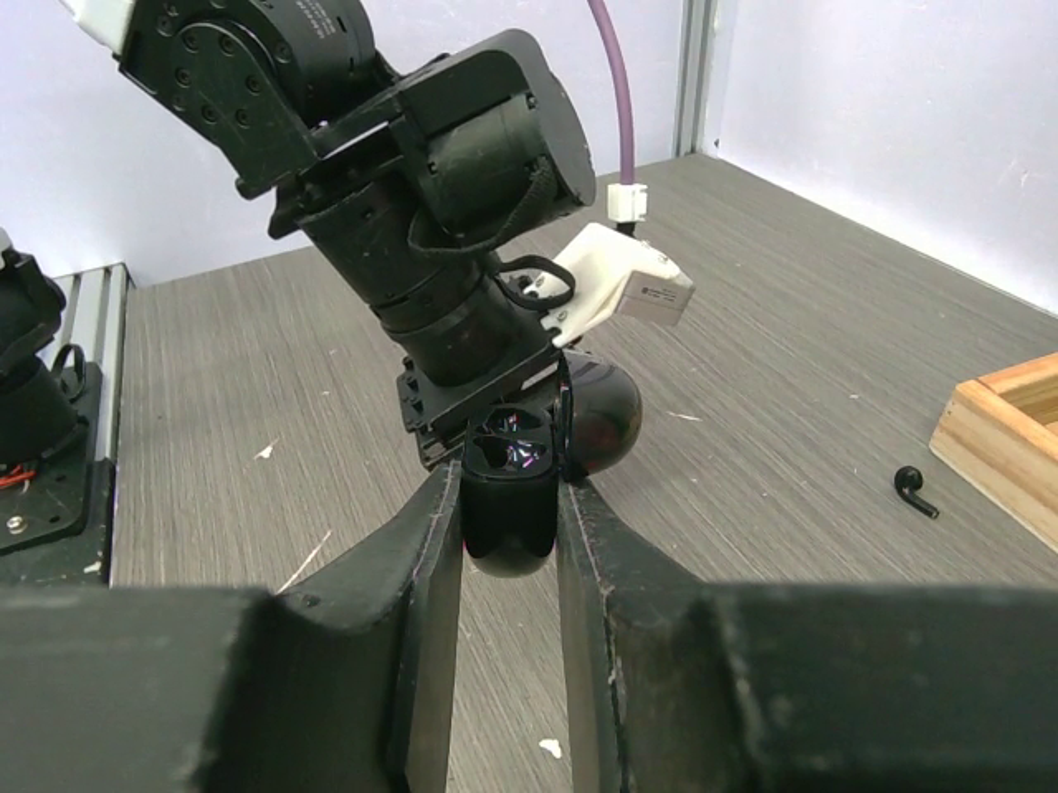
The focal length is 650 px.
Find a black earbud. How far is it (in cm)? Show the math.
Location: (910, 479)
Endpoints: (903, 467), (922, 513)
Size in pixels = sqrt((922 - 903)^2 + (513 - 467)^2) = 50 px
Physical size: about 2.8 cm
Depth = focal length * physical size / size in pixels = 650 * 2.8 / 50 = 36.4 cm
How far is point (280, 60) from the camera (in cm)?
22.1
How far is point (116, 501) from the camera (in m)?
0.424
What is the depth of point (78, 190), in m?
0.648
